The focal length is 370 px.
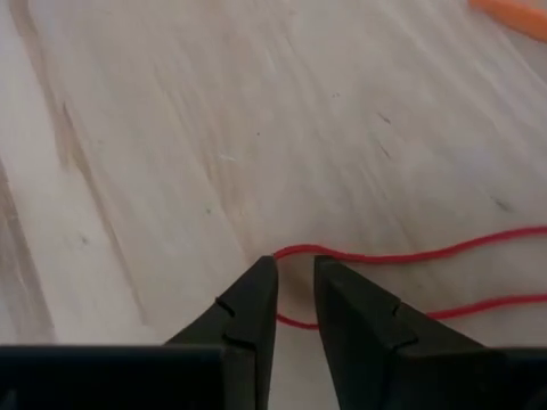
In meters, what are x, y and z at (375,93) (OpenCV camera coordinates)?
(0.029, -0.032, 0.108)

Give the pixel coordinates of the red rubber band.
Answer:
[425, 256]

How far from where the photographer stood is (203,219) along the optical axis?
12.6 cm

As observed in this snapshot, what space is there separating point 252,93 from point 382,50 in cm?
4.2

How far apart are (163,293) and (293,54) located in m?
0.093

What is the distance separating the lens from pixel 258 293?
3.07 inches

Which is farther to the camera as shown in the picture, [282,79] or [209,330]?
[282,79]

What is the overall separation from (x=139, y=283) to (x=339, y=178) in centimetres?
8.2

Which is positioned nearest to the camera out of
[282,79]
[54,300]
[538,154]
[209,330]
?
[209,330]

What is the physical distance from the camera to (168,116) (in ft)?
0.434

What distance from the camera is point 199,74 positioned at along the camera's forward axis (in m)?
0.128

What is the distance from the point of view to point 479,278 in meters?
0.097

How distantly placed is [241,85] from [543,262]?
0.099 m

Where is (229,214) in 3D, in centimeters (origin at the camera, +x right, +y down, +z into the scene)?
(-1.5, 0.3, 12.2)

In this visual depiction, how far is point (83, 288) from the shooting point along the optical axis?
0.143 meters

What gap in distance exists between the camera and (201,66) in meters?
0.128

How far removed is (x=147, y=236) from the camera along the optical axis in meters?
0.133

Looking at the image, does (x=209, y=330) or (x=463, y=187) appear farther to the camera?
(x=463, y=187)
